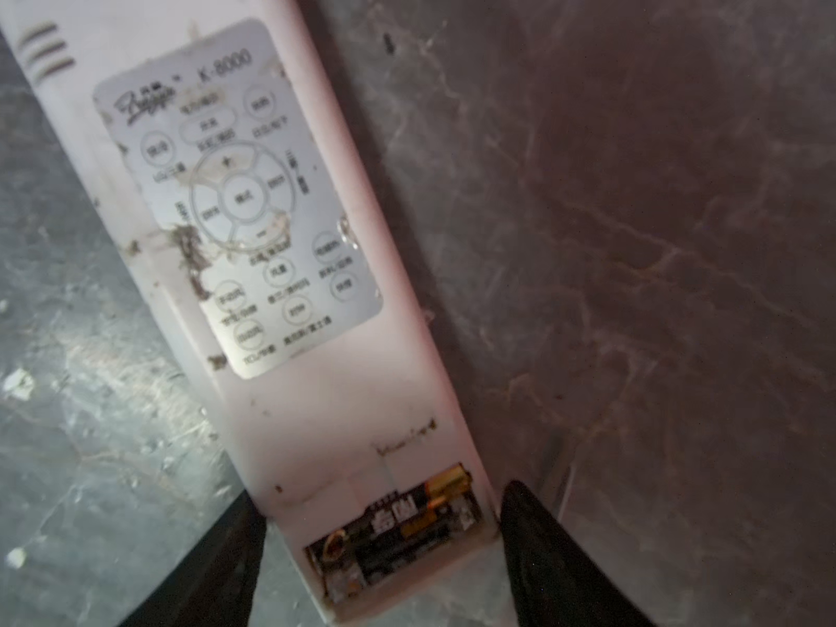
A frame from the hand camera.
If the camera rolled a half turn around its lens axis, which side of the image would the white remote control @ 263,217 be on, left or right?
Right.

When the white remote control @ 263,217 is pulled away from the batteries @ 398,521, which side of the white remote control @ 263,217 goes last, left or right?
Right.

